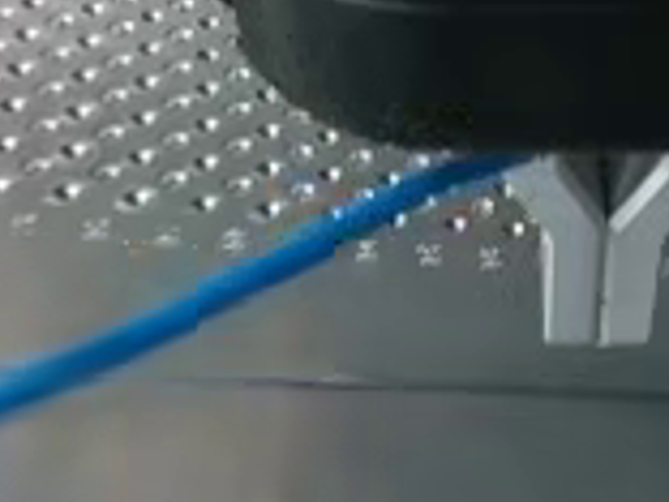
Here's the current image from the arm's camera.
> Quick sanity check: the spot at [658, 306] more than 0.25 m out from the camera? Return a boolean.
True
